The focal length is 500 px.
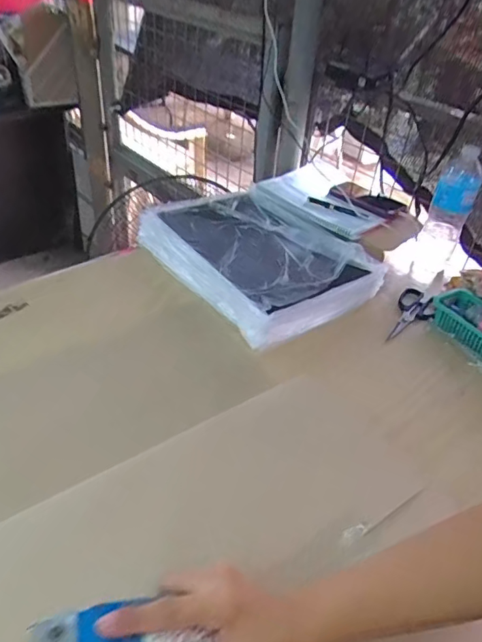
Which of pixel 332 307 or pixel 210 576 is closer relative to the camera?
pixel 210 576

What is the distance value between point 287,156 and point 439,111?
0.410 meters

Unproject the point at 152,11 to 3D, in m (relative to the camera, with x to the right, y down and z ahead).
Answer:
(-0.276, -0.970, 1.557)

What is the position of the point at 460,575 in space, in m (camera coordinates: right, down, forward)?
(0.162, 0.188, 0.367)

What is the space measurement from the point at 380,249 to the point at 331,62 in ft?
1.530

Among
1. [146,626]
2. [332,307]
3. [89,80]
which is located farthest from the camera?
[89,80]

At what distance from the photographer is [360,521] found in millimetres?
543

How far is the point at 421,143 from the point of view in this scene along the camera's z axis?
43.43 inches

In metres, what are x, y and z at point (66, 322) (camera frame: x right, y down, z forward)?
(-0.300, 0.003, 0.856)

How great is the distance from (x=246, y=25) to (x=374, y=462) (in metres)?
1.070

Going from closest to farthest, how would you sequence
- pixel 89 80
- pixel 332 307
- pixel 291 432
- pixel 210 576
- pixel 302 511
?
pixel 210 576
pixel 302 511
pixel 291 432
pixel 332 307
pixel 89 80

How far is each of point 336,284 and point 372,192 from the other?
45.5cm

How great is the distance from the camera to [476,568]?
1.188 ft

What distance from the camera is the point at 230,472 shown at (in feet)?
1.838

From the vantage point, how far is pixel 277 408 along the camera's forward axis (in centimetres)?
66.7

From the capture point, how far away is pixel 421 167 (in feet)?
3.842

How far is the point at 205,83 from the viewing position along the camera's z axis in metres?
1.486

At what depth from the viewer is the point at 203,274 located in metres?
0.907

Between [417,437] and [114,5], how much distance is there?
5.824ft

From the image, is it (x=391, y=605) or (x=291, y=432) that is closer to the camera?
(x=391, y=605)

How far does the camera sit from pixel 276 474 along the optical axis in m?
0.570

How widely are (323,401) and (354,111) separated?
0.795 metres
